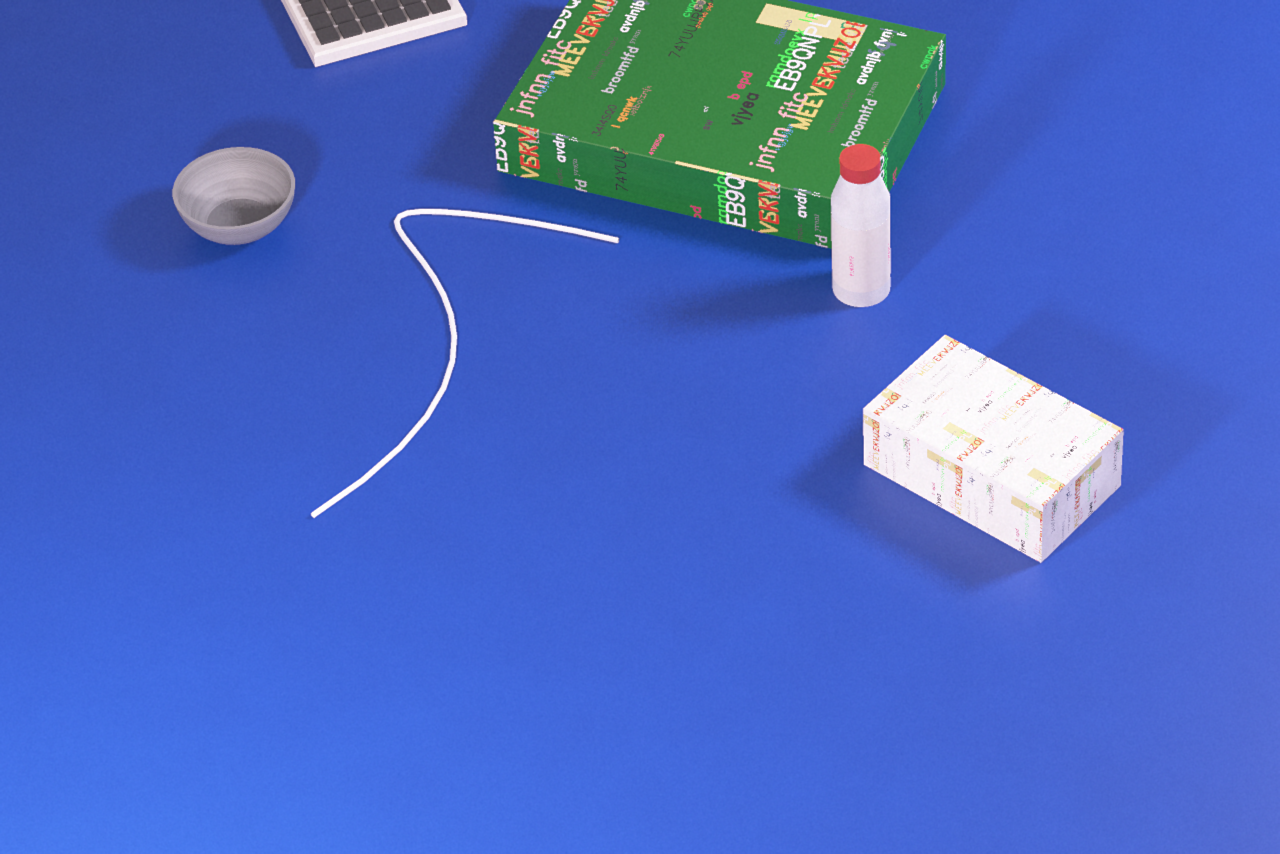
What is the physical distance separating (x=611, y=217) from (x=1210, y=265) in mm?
461

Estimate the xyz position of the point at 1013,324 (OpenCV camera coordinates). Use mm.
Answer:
(280, -77, 3179)

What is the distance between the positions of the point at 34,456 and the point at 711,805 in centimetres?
60.7

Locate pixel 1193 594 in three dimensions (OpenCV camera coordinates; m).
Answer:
(0.389, 0.118, 2.979)

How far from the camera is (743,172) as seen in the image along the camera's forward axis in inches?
127.33

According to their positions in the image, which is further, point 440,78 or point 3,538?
point 440,78

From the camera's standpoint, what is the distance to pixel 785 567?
301.5 cm

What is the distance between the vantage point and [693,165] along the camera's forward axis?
324.2 centimetres

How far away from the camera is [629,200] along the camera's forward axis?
3.293 meters

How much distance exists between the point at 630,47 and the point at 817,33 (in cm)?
14.8

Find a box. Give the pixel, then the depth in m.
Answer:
(993, 447), 3.007 m

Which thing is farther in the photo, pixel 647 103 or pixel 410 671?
pixel 647 103

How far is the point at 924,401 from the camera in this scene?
3.042 m

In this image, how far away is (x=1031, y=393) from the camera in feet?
9.984

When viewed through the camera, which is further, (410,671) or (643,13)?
(643,13)

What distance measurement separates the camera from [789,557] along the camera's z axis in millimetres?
3021

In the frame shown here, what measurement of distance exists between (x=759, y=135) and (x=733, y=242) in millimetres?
85

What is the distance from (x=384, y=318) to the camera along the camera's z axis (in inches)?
126.56
